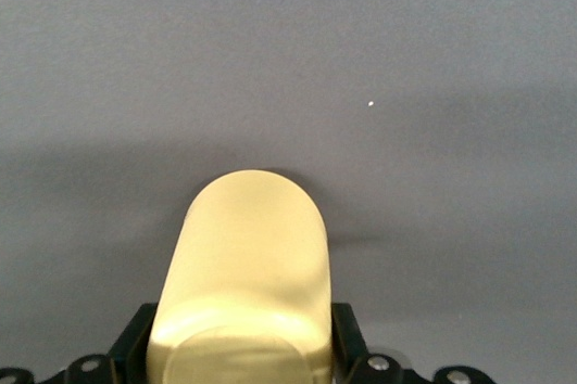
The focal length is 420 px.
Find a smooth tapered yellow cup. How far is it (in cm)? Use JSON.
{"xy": [238, 357], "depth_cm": 12.1}
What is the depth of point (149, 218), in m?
0.214
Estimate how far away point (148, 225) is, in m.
0.215
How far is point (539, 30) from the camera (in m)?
0.183
